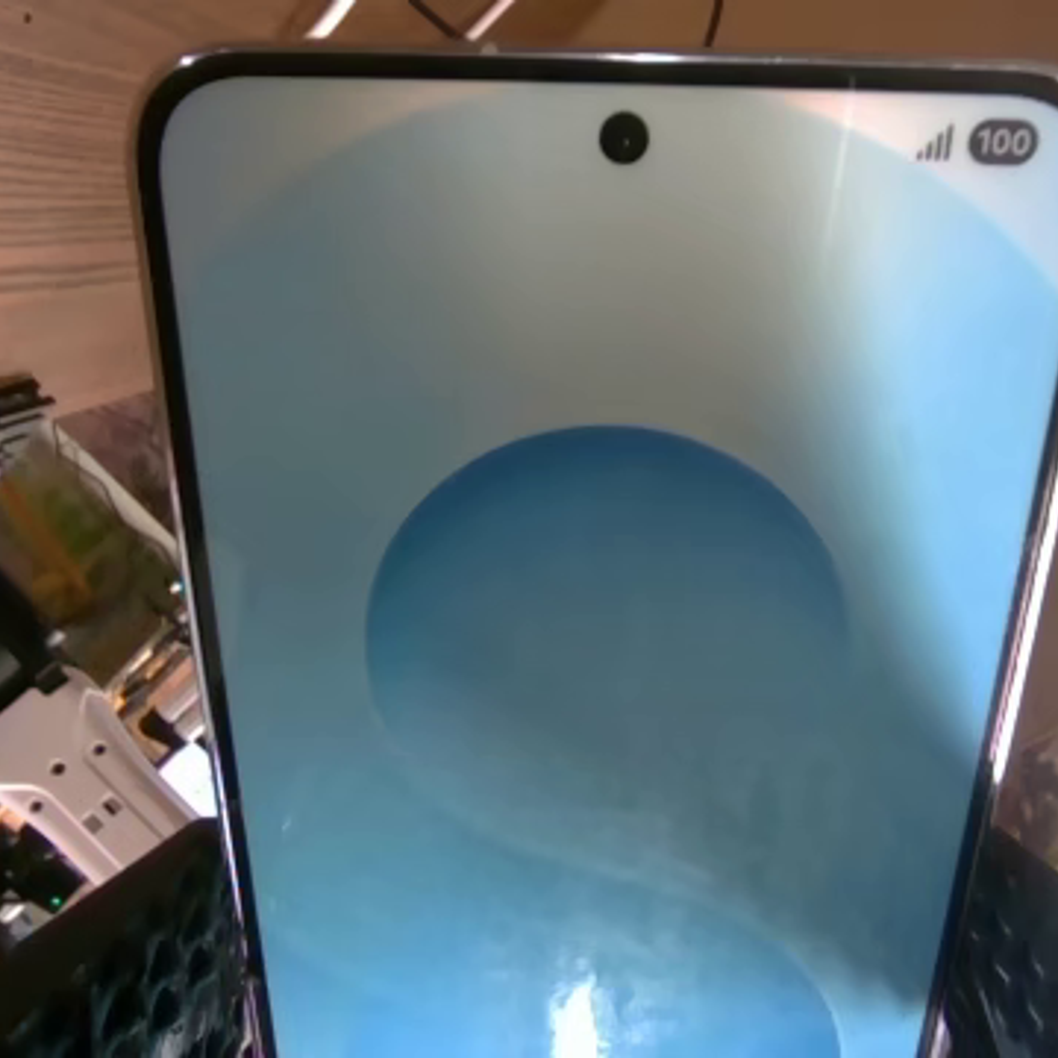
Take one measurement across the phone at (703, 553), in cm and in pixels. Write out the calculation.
True span ≈ 7.0 cm
Opposite edges: (186, 553), (1044, 553)
Span in the image = 1044 − 186 = 858 px
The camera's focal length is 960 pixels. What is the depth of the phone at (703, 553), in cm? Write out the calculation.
Depth = focal length × true span ÷ span in the image = 960 × 7.0 ÷ 858 = 7.8 cm
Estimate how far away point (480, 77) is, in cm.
6.7
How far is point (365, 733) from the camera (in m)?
0.084
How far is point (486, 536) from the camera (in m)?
0.078
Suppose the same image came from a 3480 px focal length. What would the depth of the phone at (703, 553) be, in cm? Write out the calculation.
Depth = focal length × true span ÷ span in the image = 3480 × 7.0 ÷ 858 = 28.4 cm
